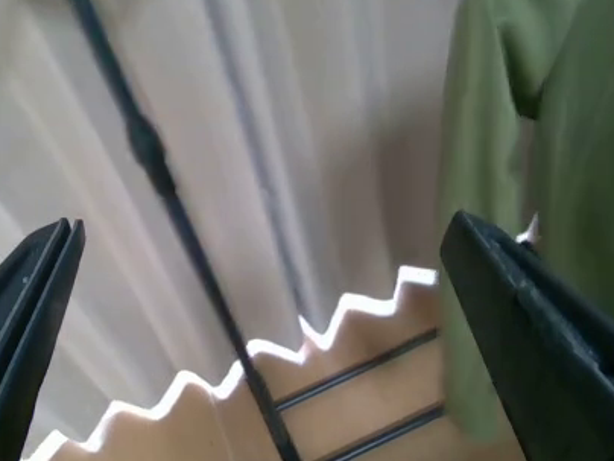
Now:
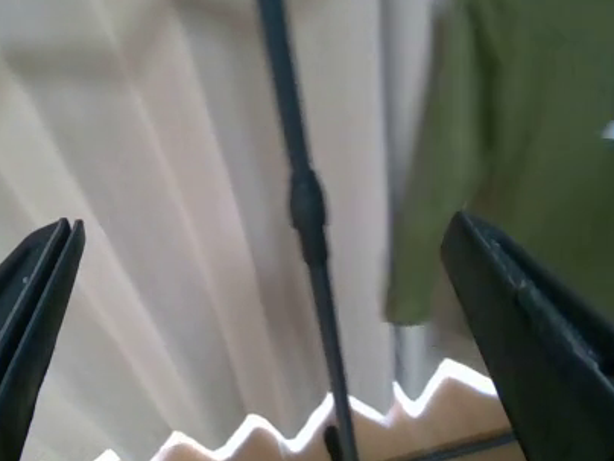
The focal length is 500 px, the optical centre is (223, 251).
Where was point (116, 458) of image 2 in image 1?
[63, 438]
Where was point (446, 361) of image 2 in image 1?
[344, 298]
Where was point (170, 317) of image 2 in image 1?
[82, 284]
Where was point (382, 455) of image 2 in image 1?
[297, 386]
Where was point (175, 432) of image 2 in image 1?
[114, 402]
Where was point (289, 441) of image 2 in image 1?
[217, 390]
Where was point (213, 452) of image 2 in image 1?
[149, 412]
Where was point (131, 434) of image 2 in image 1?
[71, 409]
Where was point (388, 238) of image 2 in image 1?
[257, 186]
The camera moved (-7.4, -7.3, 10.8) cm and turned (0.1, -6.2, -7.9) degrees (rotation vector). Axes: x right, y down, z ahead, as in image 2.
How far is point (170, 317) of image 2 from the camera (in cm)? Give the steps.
Match in image 1: (82, 284)
Lens distortion: small
Without the rotation = (82, 284) rotated by (-0.1, 6.2, 7.9) degrees = (136, 269)
Parallax in y = 269 − 317 = -48 px
Pixels from centre = 269 − 251 = 18 px
Depth = (focal length × move down − pixels from centre × move ahead) ÷ parallax = (500 × (-7.3) − 18 × 10.8) ÷ (-48) = (-3650 − 194.4) ÷ (-48) = -3844.4 ÷ (-48) = 80.1 cm
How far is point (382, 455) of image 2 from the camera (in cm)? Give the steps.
Match in image 1: (297, 386)
Lens distortion: small
Without the rotation = (297, 386) rotated by (-0.1, 6.2, 7.9) degrees = (333, 403)
Parallax in y = 403 − 455 = -52 px
Pixels from centre = 403 − 251 = 152 px
Depth = (focal length × move down − pixels from centre × move ahead) ÷ parallax = (500 × (-7.3) − 152 × 10.8) ÷ (-52) = (-3650 − 1641.6) ÷ (-52) = -5291.6 ÷ (-52) = 101.8 cm
